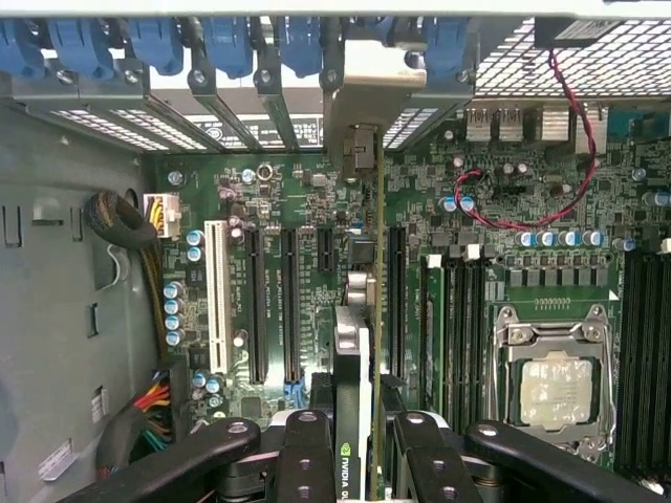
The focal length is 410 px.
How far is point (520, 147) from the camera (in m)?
0.234
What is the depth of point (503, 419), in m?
0.248
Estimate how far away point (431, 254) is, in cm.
24.2
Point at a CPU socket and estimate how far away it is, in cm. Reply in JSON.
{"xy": [550, 383], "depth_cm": 24.4}
